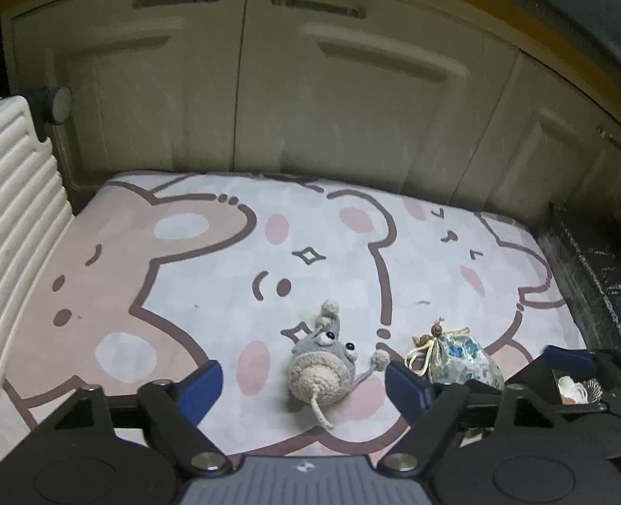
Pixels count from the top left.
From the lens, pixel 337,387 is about 0.213 m away.
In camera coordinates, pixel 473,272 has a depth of 0.391 m.
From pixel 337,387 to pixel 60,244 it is 0.358 m.
